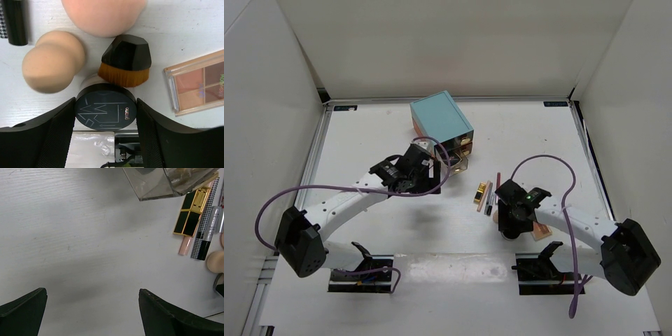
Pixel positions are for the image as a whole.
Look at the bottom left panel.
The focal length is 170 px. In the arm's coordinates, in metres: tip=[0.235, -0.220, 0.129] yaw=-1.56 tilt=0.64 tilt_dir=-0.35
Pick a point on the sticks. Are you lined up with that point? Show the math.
Sticks: at (205, 224)
Where the gripper would land if lowered vertically: (75, 262)
Offset right in the image ≈ 0.219 m
Offset up in the image ≈ 0.056 m
Image right, in the arm's axes = (cos(yaw), sin(yaw)) = (cos(-1.56), sin(-1.56)) = (0.011, -1.000)
Image up, in the arm's axes = (-sin(yaw), cos(yaw)) = (1.000, 0.011)
Move = offset right × image right + offset up × image up = 0.219 × (0.011, -1.000) + 0.056 × (1.000, 0.011) = (0.058, -0.218) m
New position = tip + move = (0.235, -0.220) + (0.058, -0.218) = (0.293, -0.438) m
Length of the move = √(0.058² + (-0.218)²) = 0.226 m
Lined up (within 0.02 m)? 0.226 ≥ 0.02, so no
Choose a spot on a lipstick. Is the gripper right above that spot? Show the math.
Lipstick: at (191, 211)
Where the gripper would land if lowered vertically: (75, 262)
Offset right in the image ≈ 0.175 m
Offset up in the image ≈ 0.075 m
Image right, in the arm's axes = (cos(yaw), sin(yaw)) = (cos(-1.56), sin(-1.56)) = (0.011, -1.000)
Image up, in the arm's axes = (-sin(yaw), cos(yaw)) = (1.000, 0.011)
Move = offset right × image right + offset up × image up = 0.175 × (0.011, -1.000) + 0.075 × (1.000, 0.011) = (0.077, -0.174) m
New position = tip + move = (0.235, -0.220) + (0.077, -0.174) = (0.312, -0.394) m
Length of the move = √(0.077² + (-0.174)²) = 0.190 m
Lined up (within 0.02 m)? 0.190 ≥ 0.02, so no
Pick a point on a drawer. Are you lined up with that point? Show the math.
Drawer: at (165, 183)
Where the gripper would land if lowered vertically: (75, 262)
Offset right in the image ≈ 0.052 m
Offset up in the image ≈ 0.085 m
Image right, in the arm's axes = (cos(yaw), sin(yaw)) = (cos(-1.56), sin(-1.56)) = (0.011, -1.000)
Image up, in the arm's axes = (-sin(yaw), cos(yaw)) = (1.000, 0.011)
Move = offset right × image right + offset up × image up = 0.052 × (0.011, -1.000) + 0.085 × (1.000, 0.011) = (0.086, -0.051) m
New position = tip + move = (0.235, -0.220) + (0.086, -0.051) = (0.321, -0.271) m
Length of the move = √(0.086² + (-0.051)²) = 0.100 m
Lined up (within 0.02 m)? 0.100 ≥ 0.02, so no
